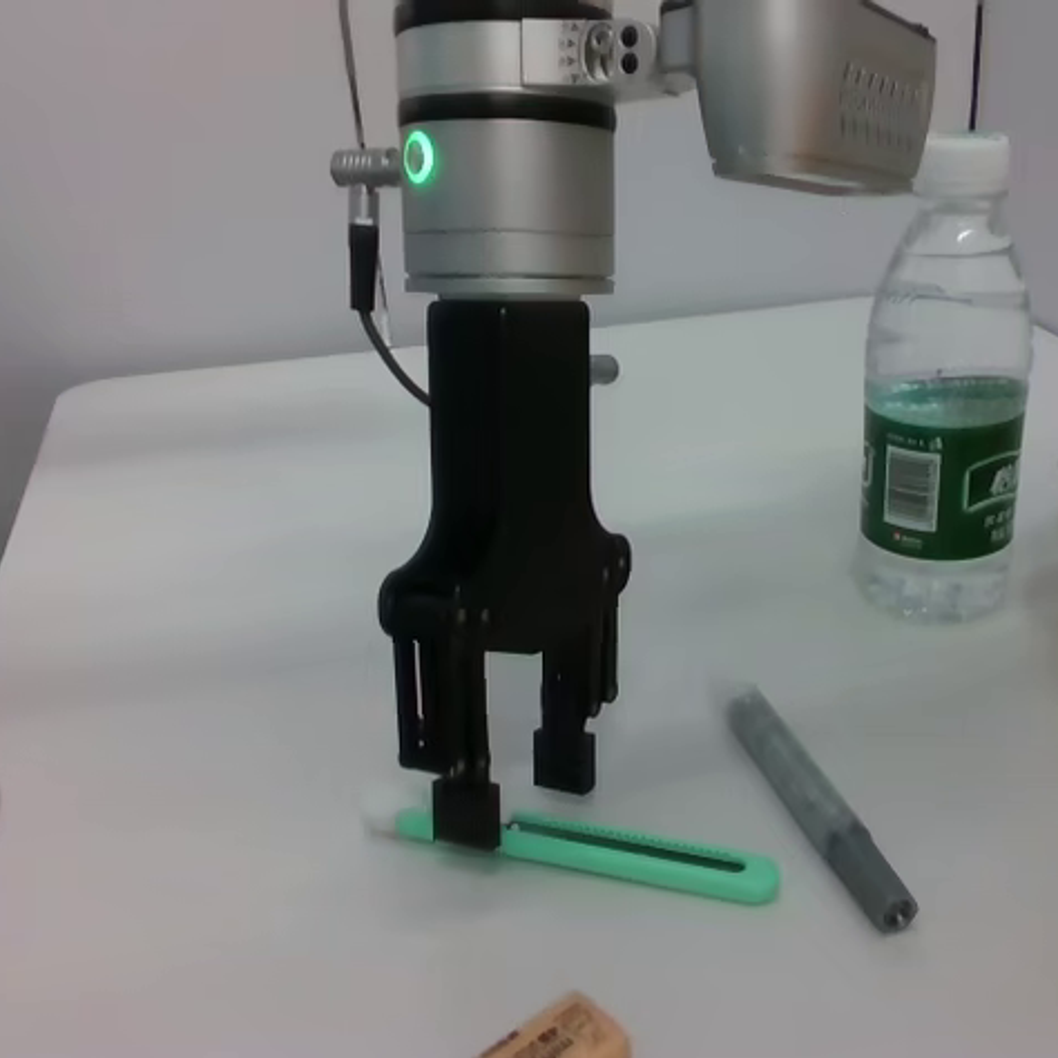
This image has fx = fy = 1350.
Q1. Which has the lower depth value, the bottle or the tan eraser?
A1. The tan eraser

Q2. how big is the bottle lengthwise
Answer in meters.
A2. 0.181 m

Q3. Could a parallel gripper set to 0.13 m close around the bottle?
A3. Yes

